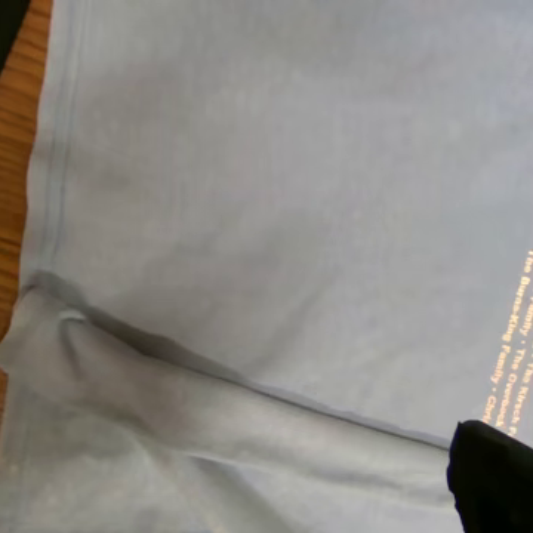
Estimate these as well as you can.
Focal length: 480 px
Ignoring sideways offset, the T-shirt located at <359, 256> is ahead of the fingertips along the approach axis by 5.8 in.
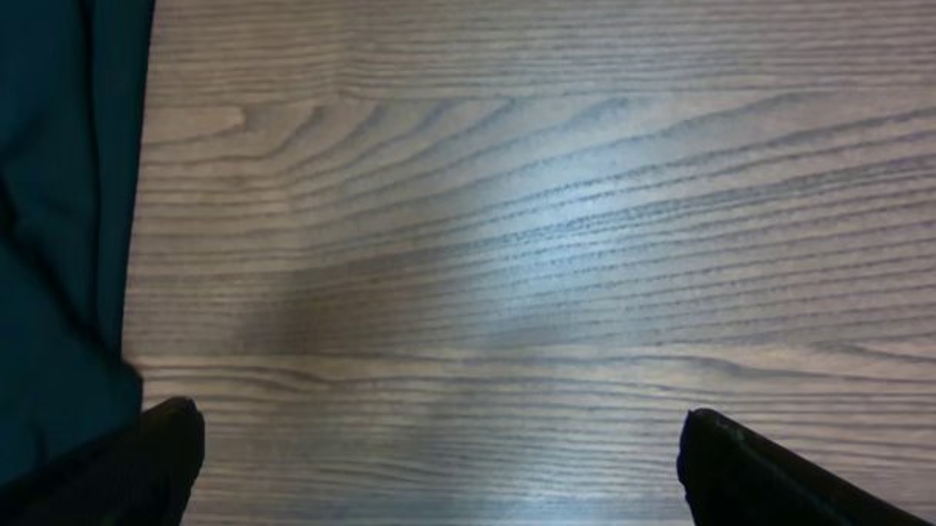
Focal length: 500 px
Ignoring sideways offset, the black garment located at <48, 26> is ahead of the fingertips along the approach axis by 7.4 in.
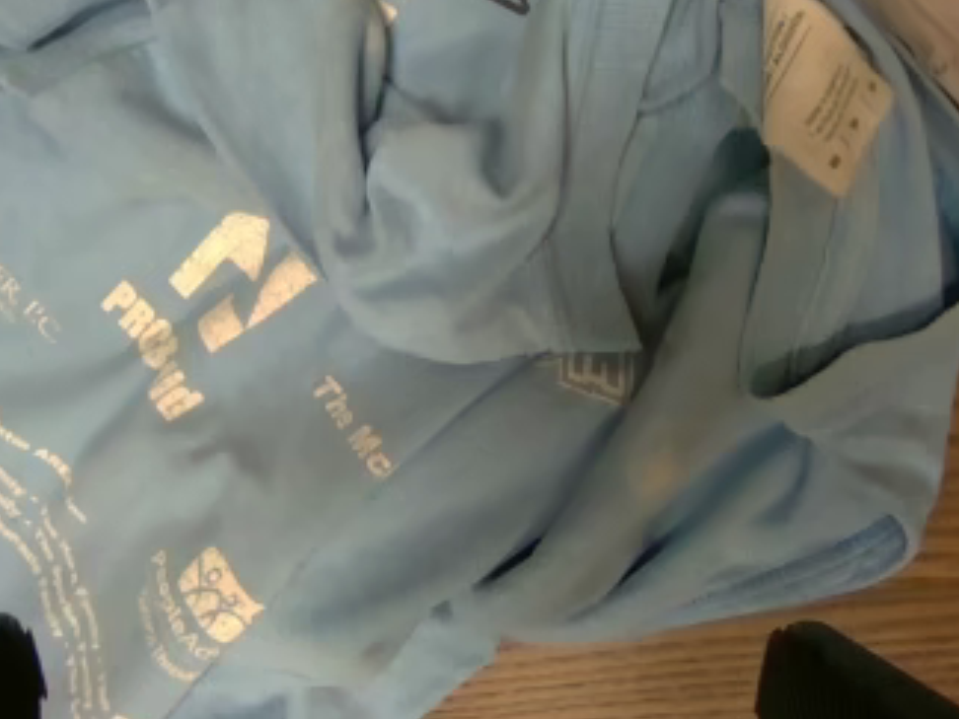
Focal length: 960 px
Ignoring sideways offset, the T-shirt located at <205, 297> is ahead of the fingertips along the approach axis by 7.5 in.
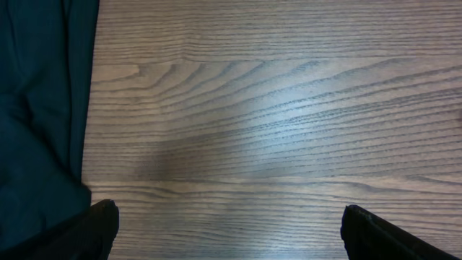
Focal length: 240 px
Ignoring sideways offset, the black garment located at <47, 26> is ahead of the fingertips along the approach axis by 7.5 in.
